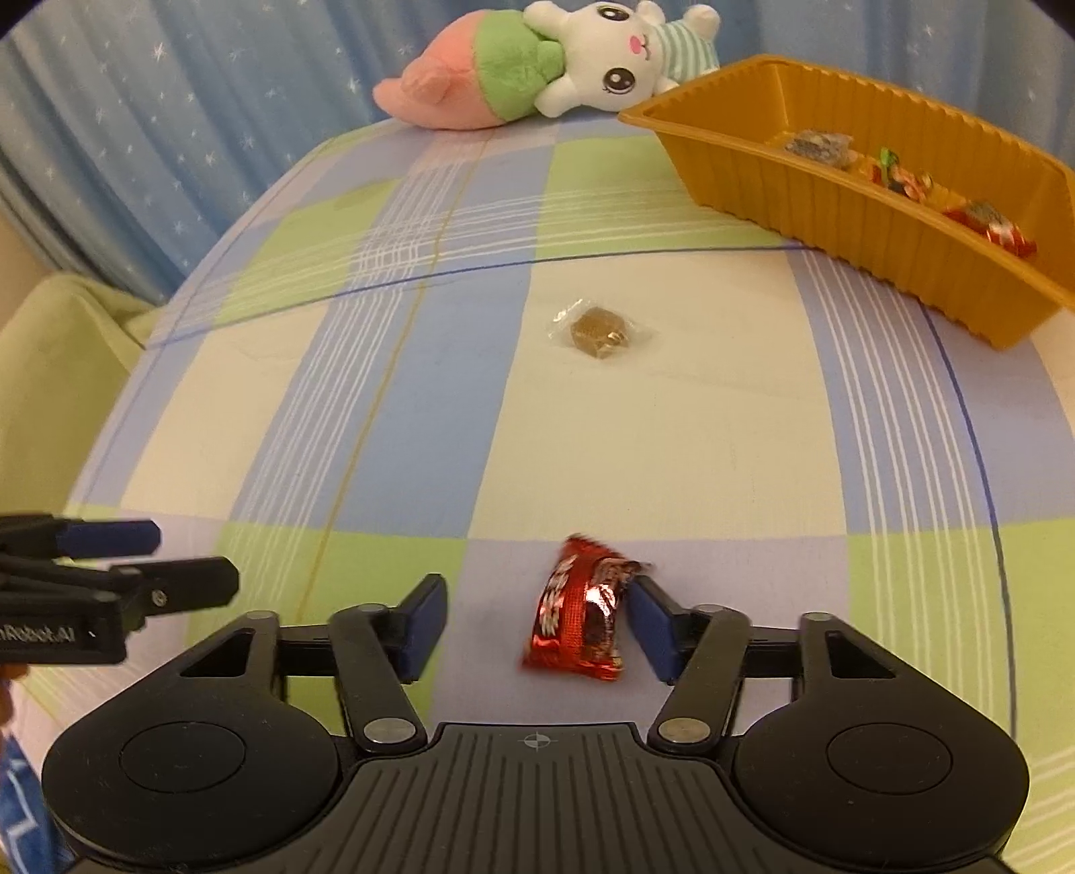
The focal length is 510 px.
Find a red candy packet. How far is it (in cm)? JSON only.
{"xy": [572, 635], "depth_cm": 15.6}
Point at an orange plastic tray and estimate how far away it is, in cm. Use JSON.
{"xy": [826, 198], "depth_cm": 19.0}
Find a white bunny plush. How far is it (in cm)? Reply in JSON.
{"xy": [621, 56], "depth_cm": 33.3}
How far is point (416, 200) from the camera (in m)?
0.376
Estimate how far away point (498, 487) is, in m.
0.210
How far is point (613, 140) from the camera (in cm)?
35.5
